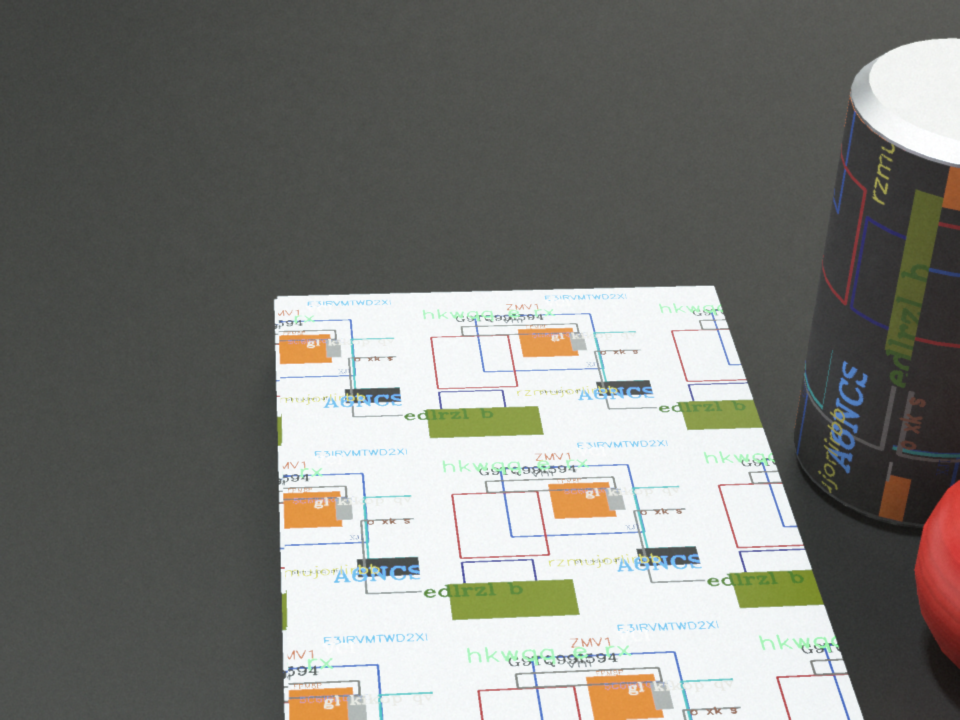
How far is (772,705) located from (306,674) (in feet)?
0.363

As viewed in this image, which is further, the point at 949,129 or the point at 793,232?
the point at 793,232

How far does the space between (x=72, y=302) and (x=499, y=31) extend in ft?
0.793

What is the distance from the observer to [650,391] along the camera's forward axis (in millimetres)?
565

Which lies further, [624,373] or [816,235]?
[816,235]

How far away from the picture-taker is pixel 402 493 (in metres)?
0.525

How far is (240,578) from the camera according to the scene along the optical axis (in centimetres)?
52.4

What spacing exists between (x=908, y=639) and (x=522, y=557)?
10.4cm

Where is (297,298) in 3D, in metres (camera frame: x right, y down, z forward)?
(-0.055, -0.019, 0.597)

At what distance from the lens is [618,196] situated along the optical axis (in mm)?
689

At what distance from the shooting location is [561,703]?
1.525 ft

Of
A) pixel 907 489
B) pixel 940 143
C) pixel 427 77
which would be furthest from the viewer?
pixel 427 77

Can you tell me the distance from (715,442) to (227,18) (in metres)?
0.334

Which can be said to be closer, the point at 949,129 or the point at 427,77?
the point at 949,129

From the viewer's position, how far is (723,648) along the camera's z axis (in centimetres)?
48.2

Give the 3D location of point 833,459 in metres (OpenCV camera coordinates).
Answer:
(0.098, 0.028, 0.548)

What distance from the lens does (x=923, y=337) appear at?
20.08 inches

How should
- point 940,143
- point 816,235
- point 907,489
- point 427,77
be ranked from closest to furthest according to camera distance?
1. point 940,143
2. point 907,489
3. point 816,235
4. point 427,77

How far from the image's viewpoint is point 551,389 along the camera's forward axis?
564 millimetres

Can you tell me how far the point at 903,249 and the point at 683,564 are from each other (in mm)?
98

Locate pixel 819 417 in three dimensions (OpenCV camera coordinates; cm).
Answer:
(9.4, 1.6, 54.8)

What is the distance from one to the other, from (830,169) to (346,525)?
277mm

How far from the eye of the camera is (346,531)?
20.14 inches
